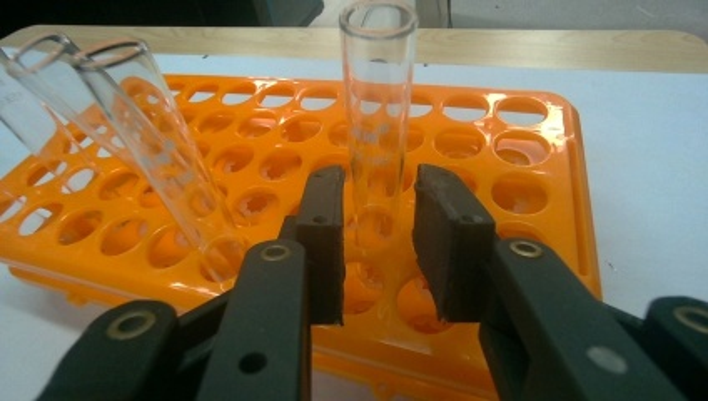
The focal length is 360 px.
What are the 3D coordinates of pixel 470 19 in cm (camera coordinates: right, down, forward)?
(55.7, -86.6, 172.8)

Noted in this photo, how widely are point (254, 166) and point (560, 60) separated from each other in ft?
0.86

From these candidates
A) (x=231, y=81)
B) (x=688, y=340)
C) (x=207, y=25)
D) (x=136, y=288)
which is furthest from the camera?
(x=207, y=25)

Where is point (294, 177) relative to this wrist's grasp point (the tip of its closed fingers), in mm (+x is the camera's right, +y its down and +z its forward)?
(-32, -15, 30)

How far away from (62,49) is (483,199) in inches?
4.84

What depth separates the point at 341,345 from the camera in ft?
0.34

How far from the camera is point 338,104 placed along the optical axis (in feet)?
0.56

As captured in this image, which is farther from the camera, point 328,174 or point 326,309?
point 328,174

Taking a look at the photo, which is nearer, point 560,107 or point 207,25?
point 560,107

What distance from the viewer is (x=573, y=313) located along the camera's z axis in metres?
0.06

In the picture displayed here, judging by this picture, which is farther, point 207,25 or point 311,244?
point 207,25

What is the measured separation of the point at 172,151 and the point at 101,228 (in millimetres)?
72

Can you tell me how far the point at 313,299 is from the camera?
76mm

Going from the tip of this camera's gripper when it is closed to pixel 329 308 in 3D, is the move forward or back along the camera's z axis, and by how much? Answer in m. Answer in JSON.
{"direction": "back", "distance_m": 0.036}

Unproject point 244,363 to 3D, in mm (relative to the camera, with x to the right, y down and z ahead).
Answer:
(-15, 22, 49)

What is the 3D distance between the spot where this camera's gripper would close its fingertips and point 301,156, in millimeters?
54

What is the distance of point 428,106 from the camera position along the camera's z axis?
0.17m

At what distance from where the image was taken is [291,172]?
147 mm

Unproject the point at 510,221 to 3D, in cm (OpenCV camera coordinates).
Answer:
(5.0, 0.7, 11.7)

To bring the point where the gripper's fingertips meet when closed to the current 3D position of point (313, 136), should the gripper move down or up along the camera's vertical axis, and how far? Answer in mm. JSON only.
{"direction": "up", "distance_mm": 36}

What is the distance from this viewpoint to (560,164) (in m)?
0.13

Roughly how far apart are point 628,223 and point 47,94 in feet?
0.72

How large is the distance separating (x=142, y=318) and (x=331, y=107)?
0.13 meters

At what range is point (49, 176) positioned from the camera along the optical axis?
0.557 ft

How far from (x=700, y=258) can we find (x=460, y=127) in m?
0.12

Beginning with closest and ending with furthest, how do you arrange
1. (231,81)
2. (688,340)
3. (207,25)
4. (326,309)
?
(688,340) → (326,309) → (231,81) → (207,25)

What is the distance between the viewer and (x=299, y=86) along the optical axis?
0.18 meters
